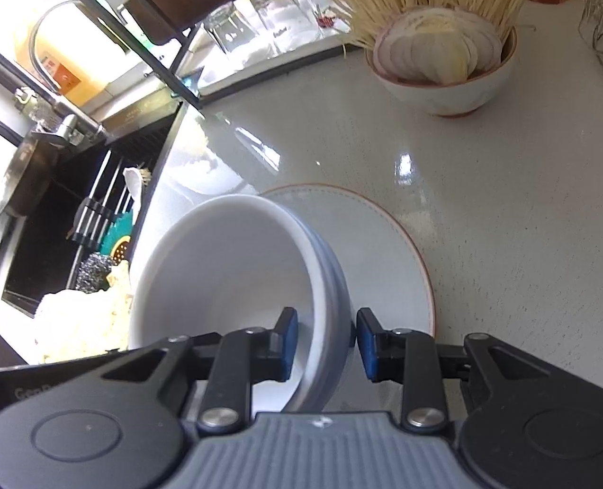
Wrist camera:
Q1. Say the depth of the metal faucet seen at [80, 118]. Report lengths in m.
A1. Roughly 0.599m.

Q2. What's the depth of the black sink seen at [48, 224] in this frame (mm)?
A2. Roughly 818mm.

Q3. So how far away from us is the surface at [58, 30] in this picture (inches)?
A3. Roughly 19.7in.

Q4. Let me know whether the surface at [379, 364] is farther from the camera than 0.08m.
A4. Yes.

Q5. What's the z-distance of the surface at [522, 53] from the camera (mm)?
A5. Roughly 240mm.

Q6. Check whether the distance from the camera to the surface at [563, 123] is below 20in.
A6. Yes.

